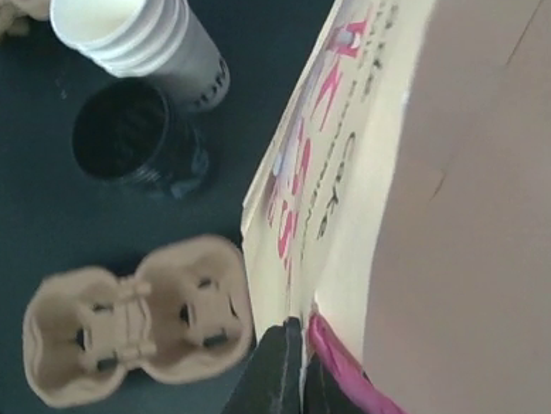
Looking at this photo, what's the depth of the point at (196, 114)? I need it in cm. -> roughly 53.7 centimetres
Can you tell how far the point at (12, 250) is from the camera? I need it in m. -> roughly 0.578 metres
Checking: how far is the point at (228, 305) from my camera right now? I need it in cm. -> roughly 47.9 centimetres
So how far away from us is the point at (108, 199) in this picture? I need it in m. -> roughly 0.551 metres
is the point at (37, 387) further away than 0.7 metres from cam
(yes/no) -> no
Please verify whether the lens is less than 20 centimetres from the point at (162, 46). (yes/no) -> no
